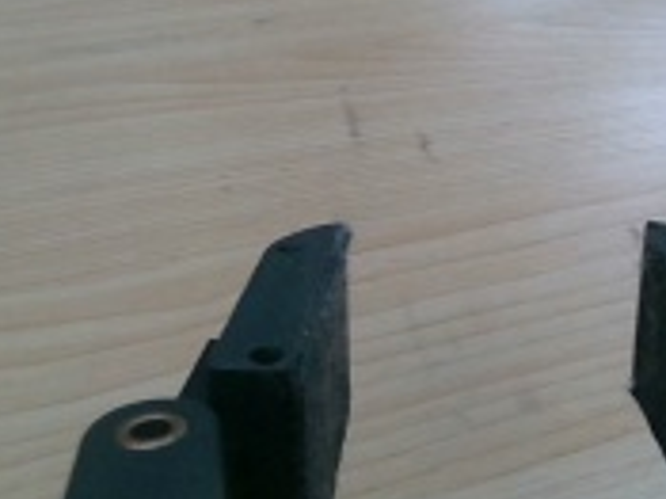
How far does the surface at (211, 451) lie from the point of view of this shot? Answer in a sentence.
The surface at (211, 451) sits about 0.069 m away.

Check whether the distance from the camera to the surface at (424, 382) exceeds 0.1 m.
Yep.

For this image, determine the depth of the surface at (17, 17). Tell me briefly.
0.336 m from the camera.

